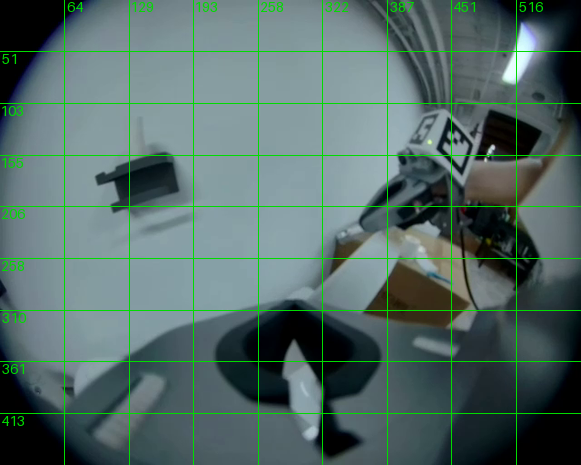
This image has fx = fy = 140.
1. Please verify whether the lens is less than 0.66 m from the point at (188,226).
Yes.
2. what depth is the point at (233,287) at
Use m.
0.520
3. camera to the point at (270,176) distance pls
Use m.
0.441
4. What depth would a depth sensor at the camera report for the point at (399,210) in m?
0.147
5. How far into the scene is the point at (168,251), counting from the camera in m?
0.325
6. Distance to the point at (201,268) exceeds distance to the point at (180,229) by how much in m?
0.079
